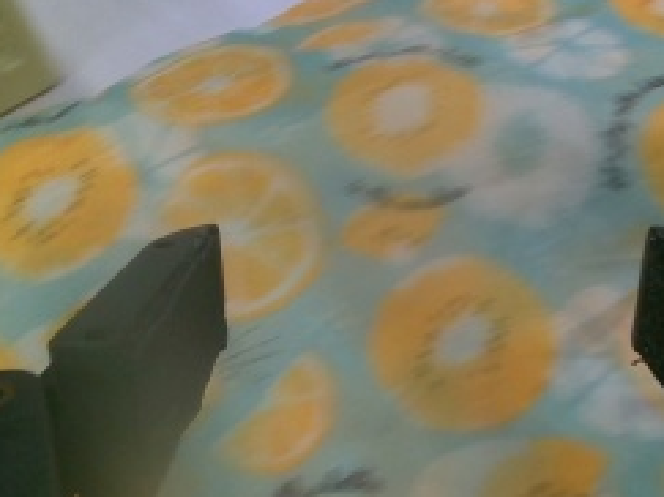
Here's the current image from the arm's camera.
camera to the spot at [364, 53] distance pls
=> 20.6 centimetres.
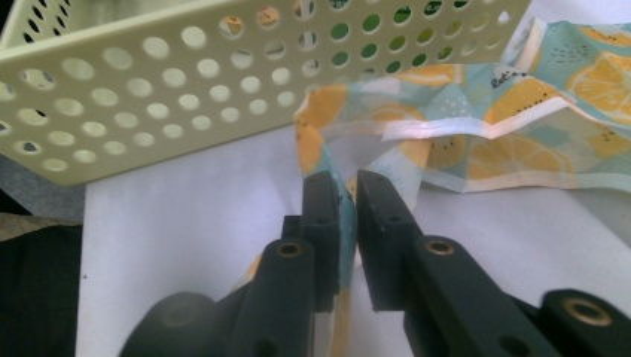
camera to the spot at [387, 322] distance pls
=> 13.2 centimetres.
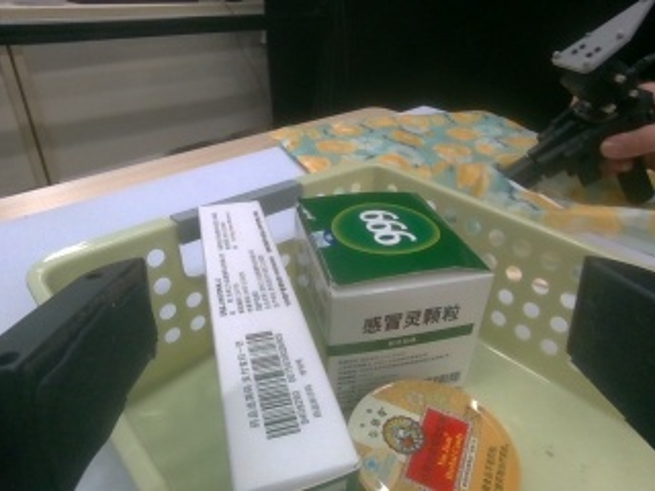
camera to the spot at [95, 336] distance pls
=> 6.9 centimetres.
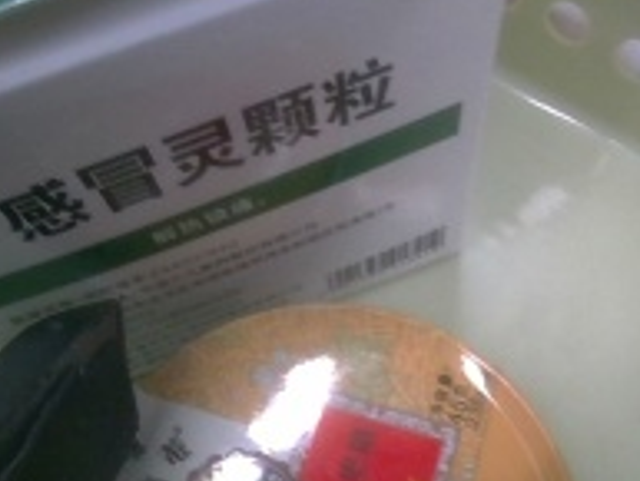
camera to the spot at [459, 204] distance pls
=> 11.9 centimetres.
